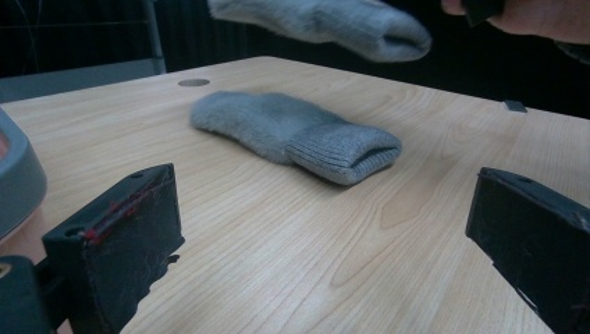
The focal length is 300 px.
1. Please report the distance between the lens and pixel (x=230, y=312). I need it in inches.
~5.6 in
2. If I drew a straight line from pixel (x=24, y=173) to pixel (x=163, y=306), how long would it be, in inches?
~3.6 in
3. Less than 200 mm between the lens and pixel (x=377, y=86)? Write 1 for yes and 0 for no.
0
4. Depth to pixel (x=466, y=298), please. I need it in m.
~0.153 m
